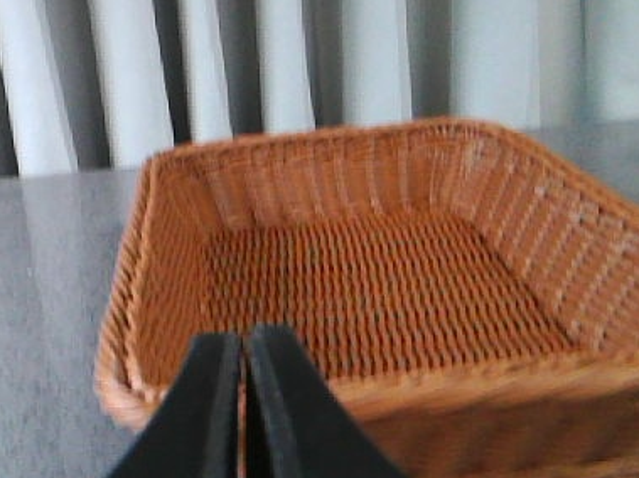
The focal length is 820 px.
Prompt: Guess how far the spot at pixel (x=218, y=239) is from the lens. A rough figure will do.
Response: 54 centimeters

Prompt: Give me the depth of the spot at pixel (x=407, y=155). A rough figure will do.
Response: 56 centimeters

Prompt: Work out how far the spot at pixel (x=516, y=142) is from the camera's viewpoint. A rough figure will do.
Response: 51 centimeters

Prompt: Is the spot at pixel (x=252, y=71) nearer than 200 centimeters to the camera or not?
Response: Yes

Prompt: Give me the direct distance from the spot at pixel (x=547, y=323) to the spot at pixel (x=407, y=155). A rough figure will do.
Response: 18 centimeters

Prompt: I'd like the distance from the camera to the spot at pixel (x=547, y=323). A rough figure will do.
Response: 41 centimeters

